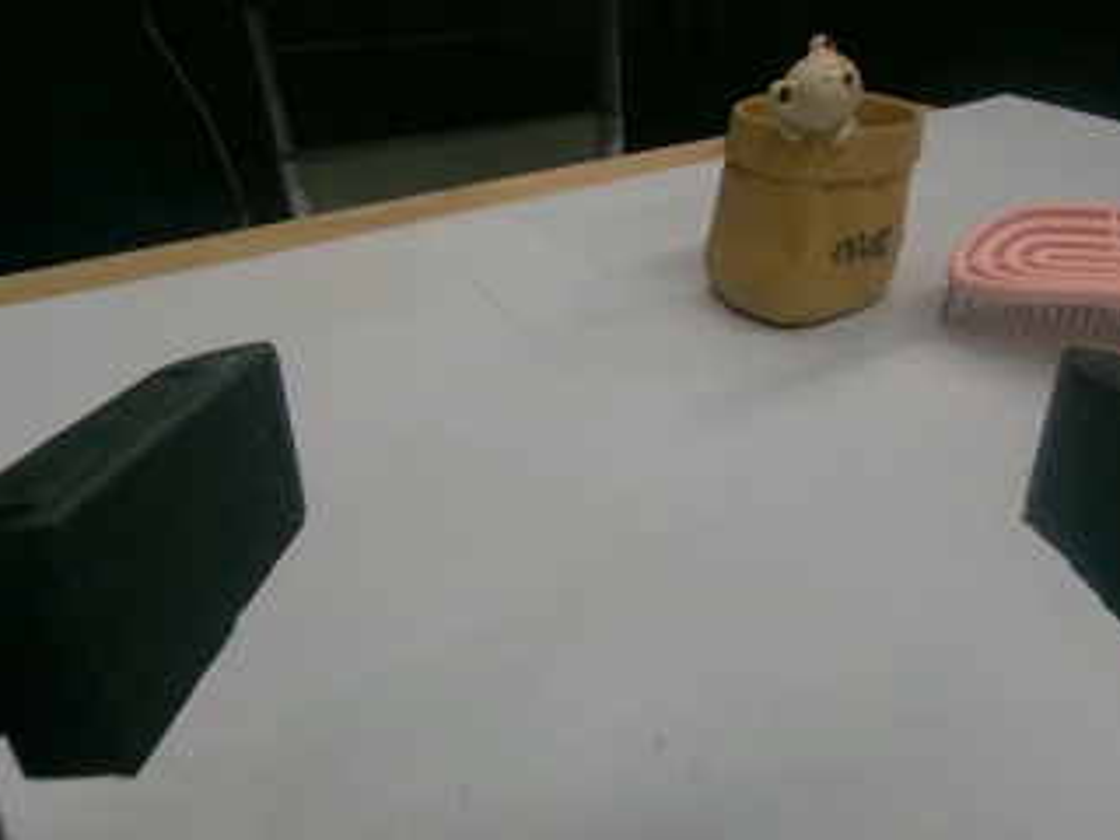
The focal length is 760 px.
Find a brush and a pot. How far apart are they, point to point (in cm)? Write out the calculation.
Brush: at (1118, 274), depth ≈ 28.1 cm
Pot: at (810, 211), depth ≈ 28.5 cm
Offset across the image ≈ 11.7 cm
Depth offset = 28.5 - 28.1 = 0.4 cm
Total distance = sqrt(offset across the image^2 + depth offset^2) = sqrt(11.7^2 + 0.4^2) = 11.7 cm
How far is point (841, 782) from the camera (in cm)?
15.6
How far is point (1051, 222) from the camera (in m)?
0.307
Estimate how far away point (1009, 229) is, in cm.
30.8
